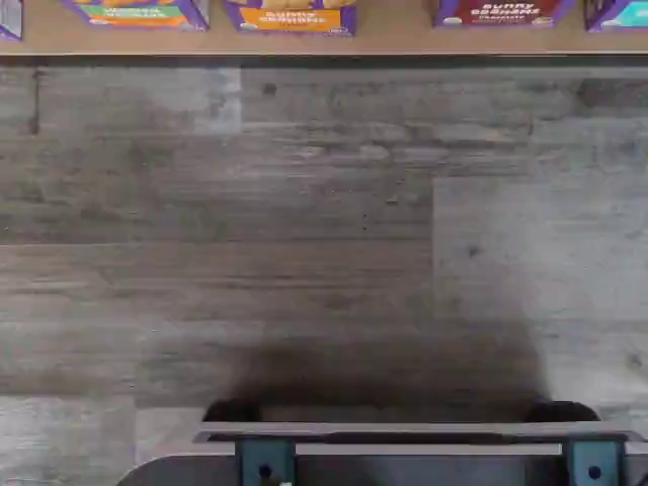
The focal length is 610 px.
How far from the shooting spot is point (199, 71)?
2.607ft

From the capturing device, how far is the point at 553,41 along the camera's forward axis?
714 millimetres

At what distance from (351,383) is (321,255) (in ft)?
0.56

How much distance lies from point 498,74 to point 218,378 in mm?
532

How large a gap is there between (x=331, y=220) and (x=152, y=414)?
344 mm

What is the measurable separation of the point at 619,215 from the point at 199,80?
1.851 ft

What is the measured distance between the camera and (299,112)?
2.596 feet

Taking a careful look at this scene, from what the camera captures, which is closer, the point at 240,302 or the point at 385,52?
the point at 385,52

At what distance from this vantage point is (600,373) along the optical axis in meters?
0.78

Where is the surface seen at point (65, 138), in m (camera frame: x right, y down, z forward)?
(-0.348, -0.151, 0.800)

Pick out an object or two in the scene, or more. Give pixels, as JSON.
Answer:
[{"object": "purple box", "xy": [500, 13]}]

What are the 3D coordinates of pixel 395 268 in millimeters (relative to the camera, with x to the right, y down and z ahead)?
(81, 19, 790)

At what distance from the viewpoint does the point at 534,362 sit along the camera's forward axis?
30.92 inches

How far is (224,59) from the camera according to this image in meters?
0.79

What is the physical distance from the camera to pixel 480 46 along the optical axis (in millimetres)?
717

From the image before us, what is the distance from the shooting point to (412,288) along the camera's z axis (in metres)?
0.79

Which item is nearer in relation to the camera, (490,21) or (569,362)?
(490,21)

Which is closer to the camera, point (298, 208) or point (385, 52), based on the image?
point (385, 52)
